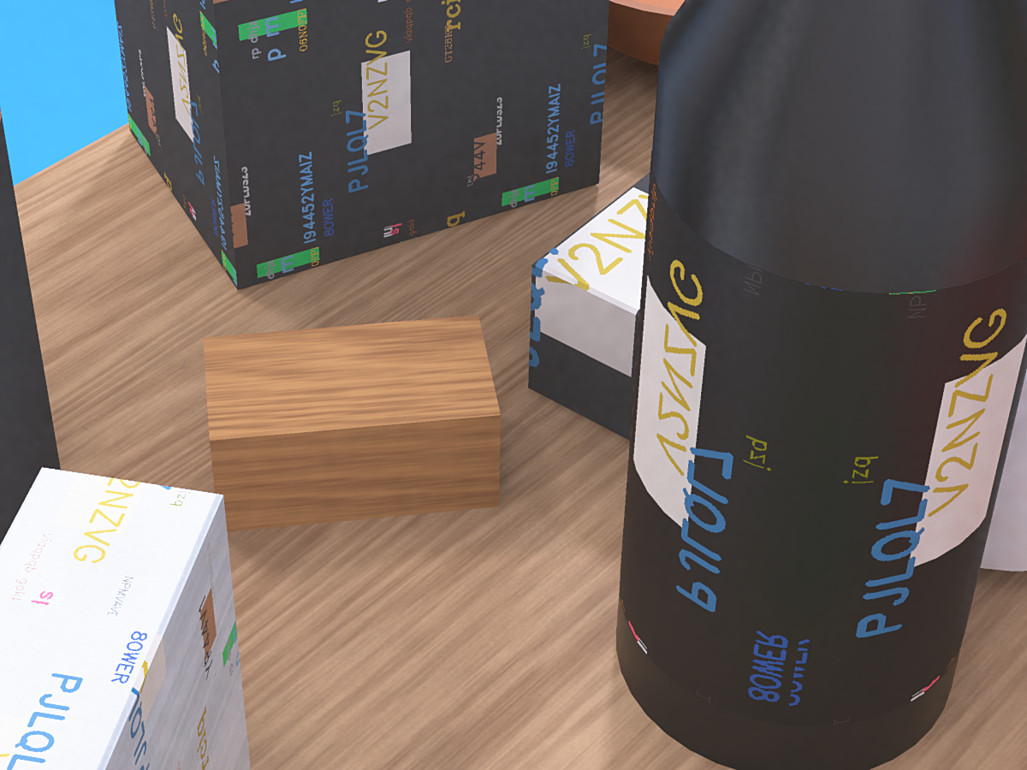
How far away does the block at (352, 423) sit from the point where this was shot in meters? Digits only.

0.409

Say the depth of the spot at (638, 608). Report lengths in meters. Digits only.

0.375

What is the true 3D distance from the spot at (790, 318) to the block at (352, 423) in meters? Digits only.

0.123

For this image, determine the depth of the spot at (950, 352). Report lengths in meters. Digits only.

0.314

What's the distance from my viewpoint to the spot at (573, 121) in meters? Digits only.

0.496

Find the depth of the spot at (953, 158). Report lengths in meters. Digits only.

0.291

